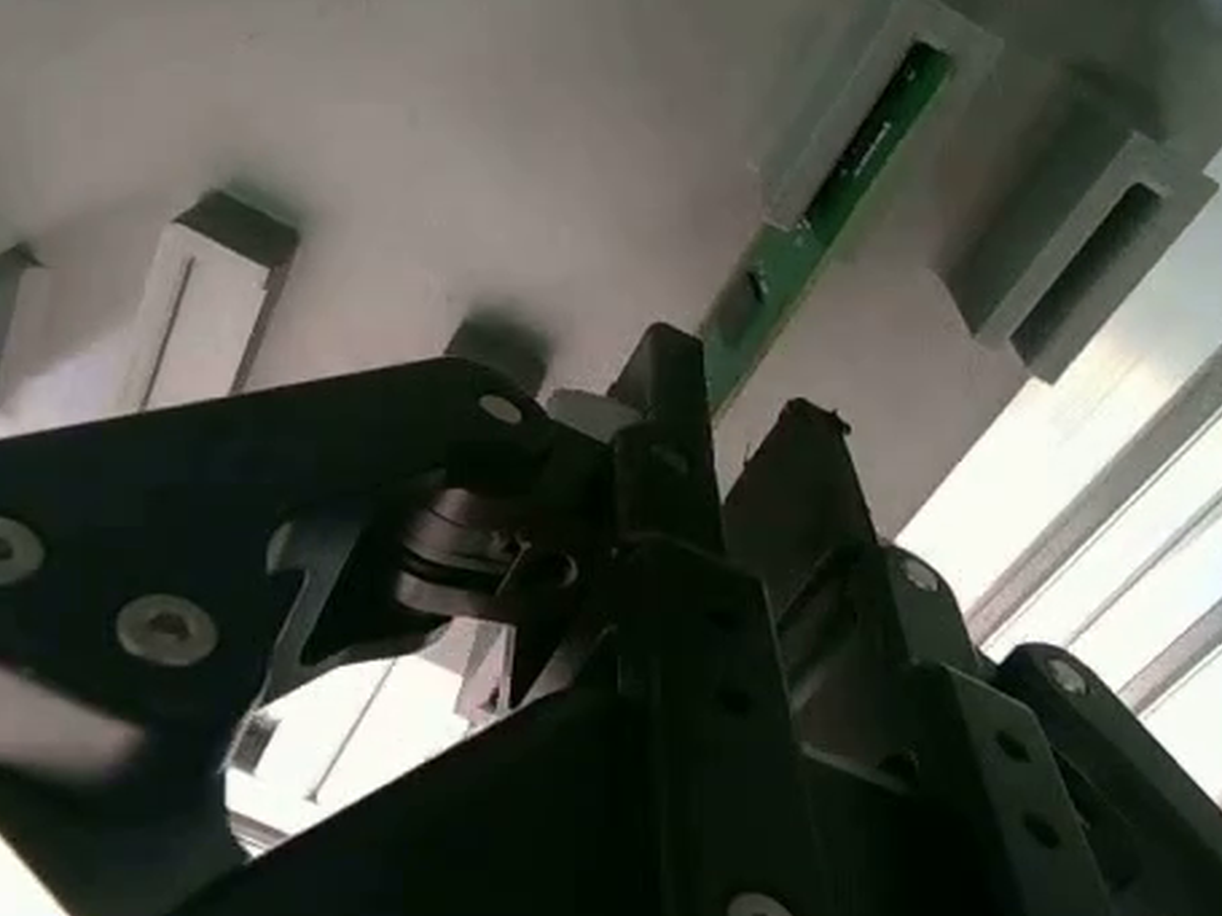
Give your best guess for how wide the slotted grey block @ <1105, 200> is. (Unit: cm) ~3.3 cm.
What depth would a depth sensor at the camera report for the slotted grey block @ <1105, 200>? (Unit: cm) ~14.6 cm.
